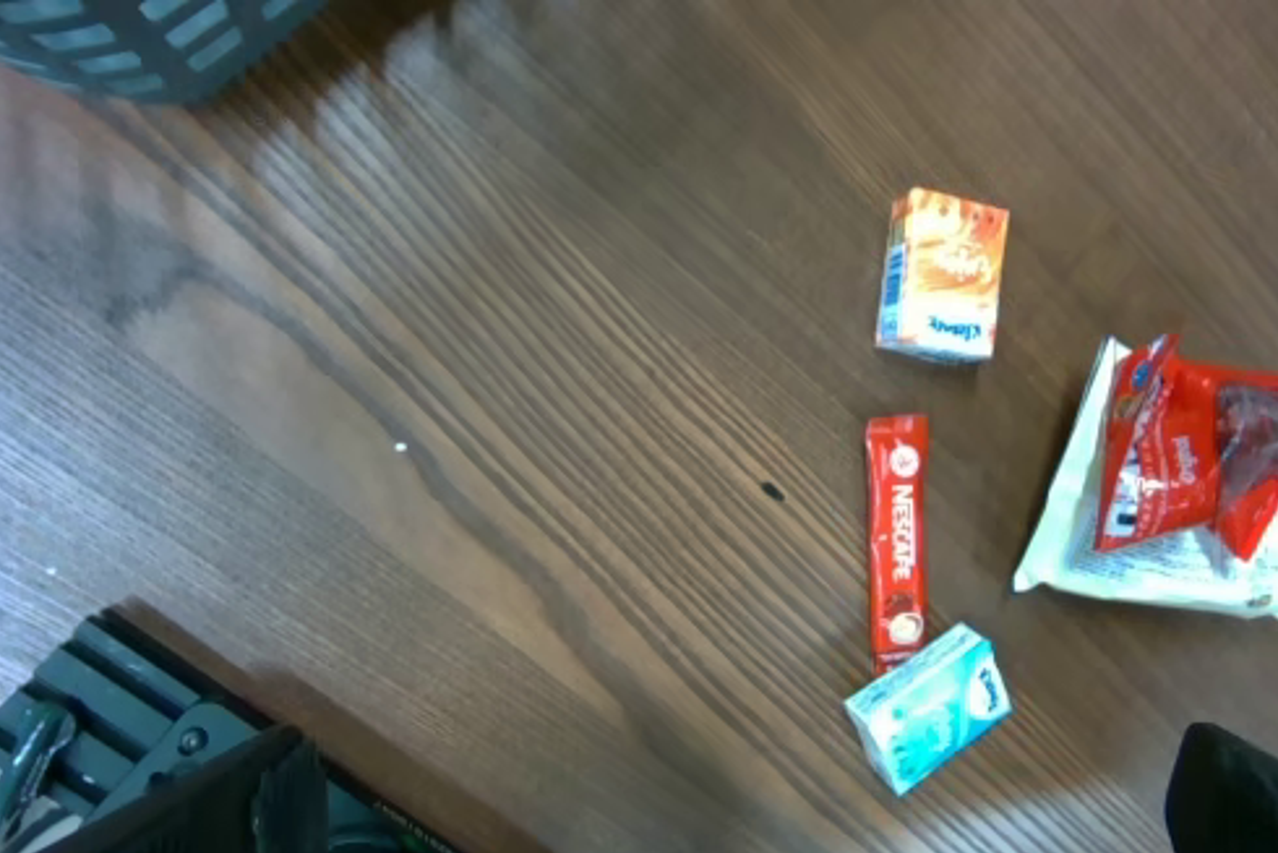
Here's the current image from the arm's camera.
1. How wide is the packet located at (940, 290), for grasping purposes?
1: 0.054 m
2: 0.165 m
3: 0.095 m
1
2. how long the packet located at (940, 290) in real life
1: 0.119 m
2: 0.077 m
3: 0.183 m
2
